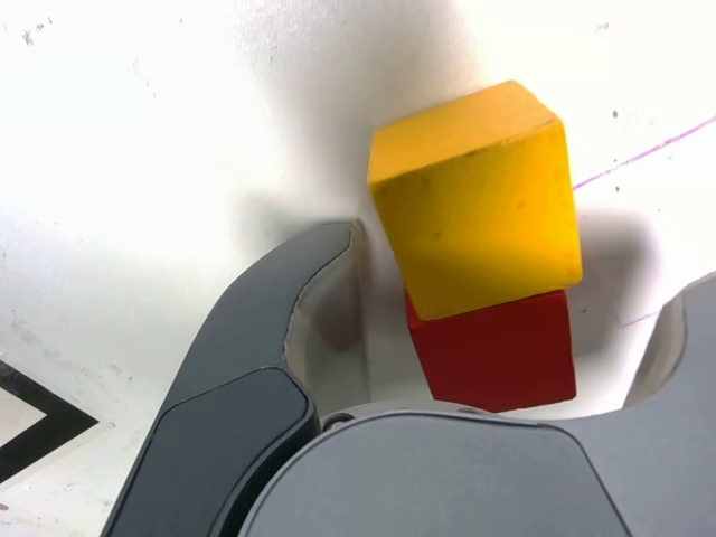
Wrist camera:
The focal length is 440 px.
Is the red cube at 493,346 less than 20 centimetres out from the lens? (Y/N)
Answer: Y
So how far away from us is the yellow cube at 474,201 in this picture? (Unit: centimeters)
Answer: 9.3
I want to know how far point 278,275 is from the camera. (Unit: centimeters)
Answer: 9.8
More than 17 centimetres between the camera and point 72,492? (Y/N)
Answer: Y
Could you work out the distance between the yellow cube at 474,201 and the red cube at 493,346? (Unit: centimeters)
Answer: 4.1
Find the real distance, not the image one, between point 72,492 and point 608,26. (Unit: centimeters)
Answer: 32.9
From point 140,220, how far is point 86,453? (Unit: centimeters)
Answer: 15.6
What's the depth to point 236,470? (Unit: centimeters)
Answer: 6.1
